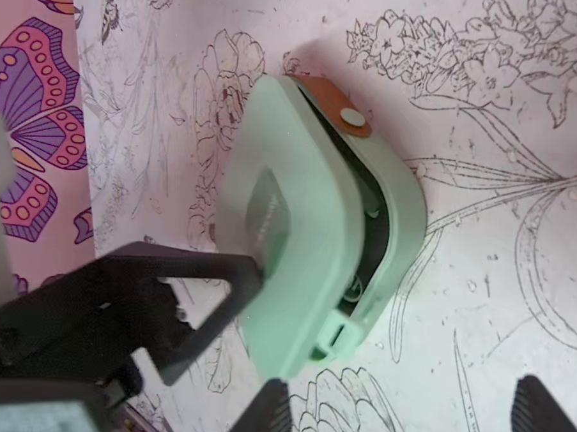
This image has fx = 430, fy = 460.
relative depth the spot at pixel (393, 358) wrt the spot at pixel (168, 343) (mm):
-35
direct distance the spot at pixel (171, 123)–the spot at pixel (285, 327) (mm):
232
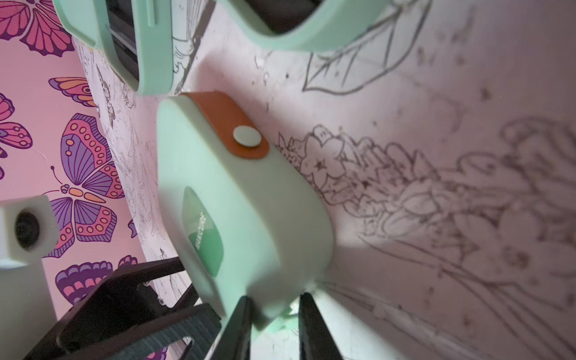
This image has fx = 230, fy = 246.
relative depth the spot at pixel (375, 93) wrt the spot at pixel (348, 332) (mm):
-32
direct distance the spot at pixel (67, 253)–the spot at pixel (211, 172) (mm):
563
